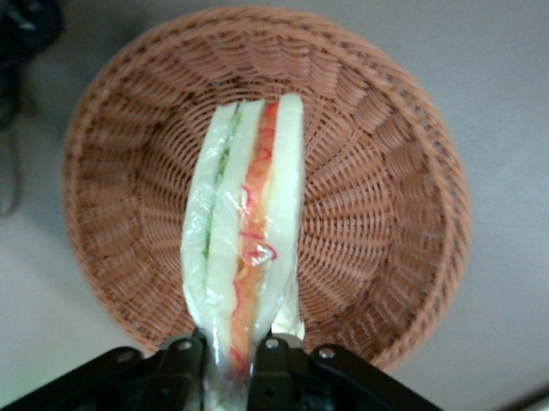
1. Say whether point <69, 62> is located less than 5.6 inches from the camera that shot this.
No.
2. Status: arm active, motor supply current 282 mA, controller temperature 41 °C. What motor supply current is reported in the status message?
282 mA.
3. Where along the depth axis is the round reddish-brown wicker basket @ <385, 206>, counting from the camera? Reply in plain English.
9.9 inches.
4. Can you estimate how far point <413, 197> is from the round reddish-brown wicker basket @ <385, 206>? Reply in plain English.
Around 1.1 inches.
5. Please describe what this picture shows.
A black gripper holds a sandwich in clear plastic wrapping over a round, brown wicker basket on a pale grey surface.
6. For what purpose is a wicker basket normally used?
Holding or carrying items.
